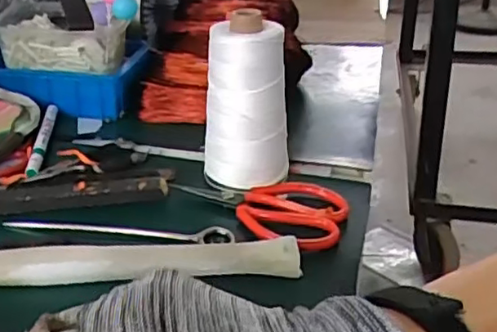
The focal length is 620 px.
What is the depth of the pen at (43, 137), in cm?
71.2
